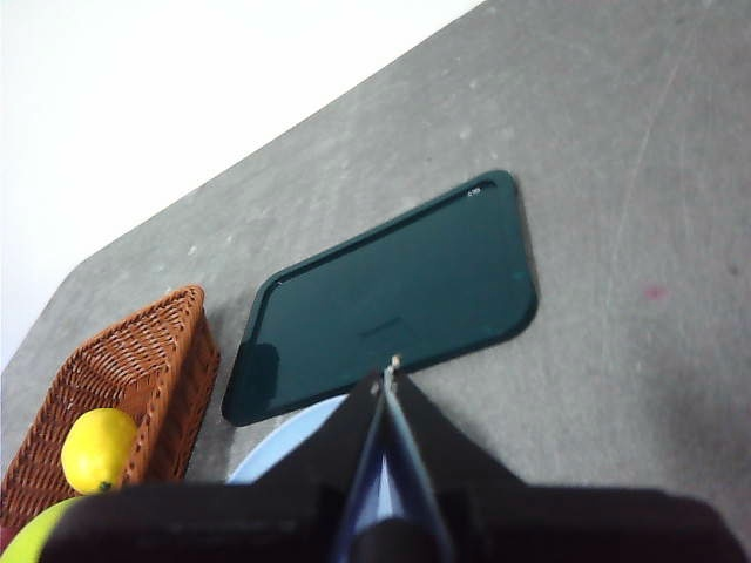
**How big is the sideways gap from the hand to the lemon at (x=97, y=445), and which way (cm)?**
left: 21.3

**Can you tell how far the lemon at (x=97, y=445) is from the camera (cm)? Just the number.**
39.5

